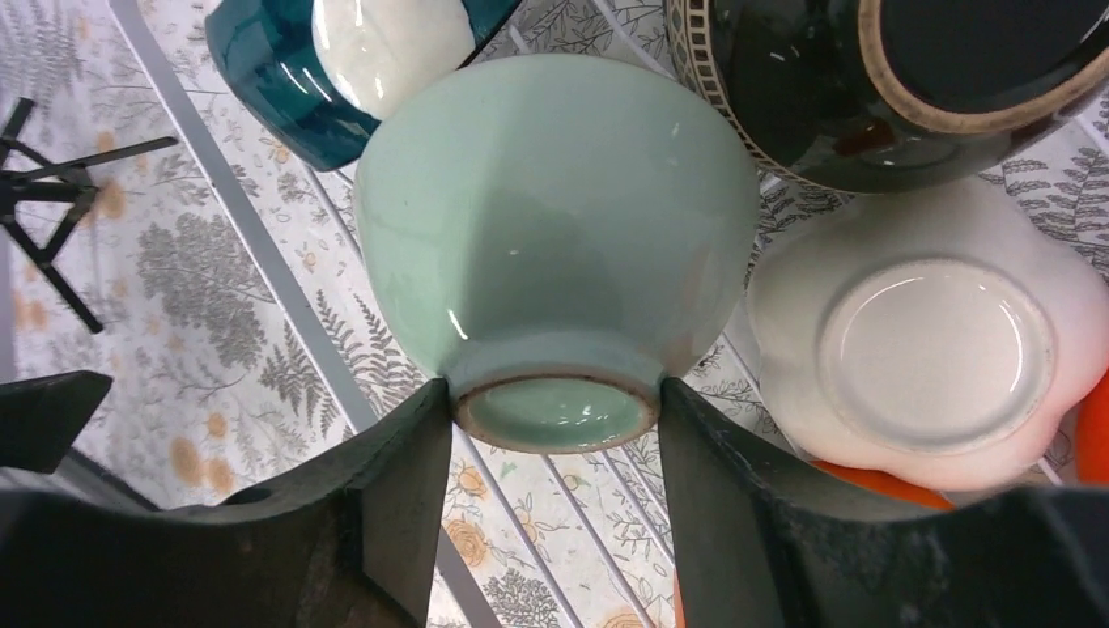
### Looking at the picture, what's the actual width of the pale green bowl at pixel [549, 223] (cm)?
About 9.7 centimetres

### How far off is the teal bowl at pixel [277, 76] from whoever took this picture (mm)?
About 156 millimetres

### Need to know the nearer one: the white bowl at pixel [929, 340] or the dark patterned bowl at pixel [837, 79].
The dark patterned bowl

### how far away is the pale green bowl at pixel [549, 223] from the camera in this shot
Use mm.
About 120 millimetres

